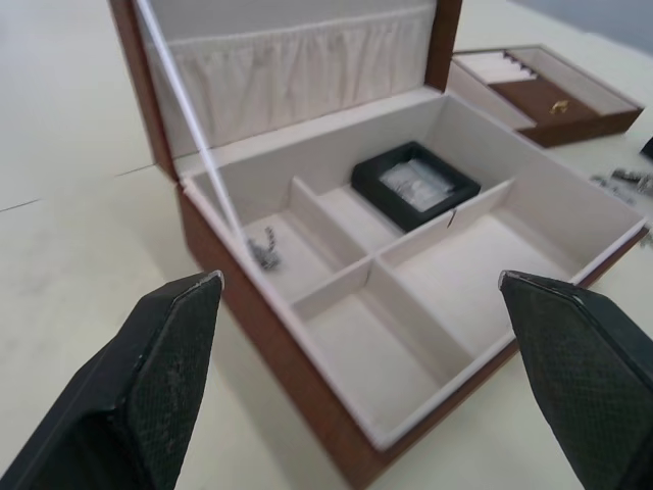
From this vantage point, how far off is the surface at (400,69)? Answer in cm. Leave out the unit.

29.9

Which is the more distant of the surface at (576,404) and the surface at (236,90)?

surface at (236,90)

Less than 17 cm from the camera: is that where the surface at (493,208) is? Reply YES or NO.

NO

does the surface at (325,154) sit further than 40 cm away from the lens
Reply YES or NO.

NO

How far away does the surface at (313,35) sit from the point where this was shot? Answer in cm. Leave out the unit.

24.3

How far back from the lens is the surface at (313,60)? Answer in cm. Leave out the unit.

25.1

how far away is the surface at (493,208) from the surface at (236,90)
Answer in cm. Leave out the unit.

19.8

